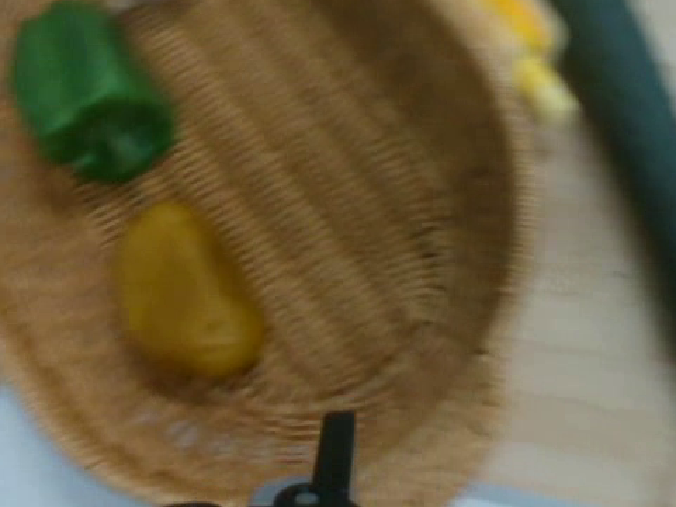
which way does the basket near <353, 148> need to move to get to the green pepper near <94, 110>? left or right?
left

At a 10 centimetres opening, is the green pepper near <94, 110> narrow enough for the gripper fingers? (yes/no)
yes

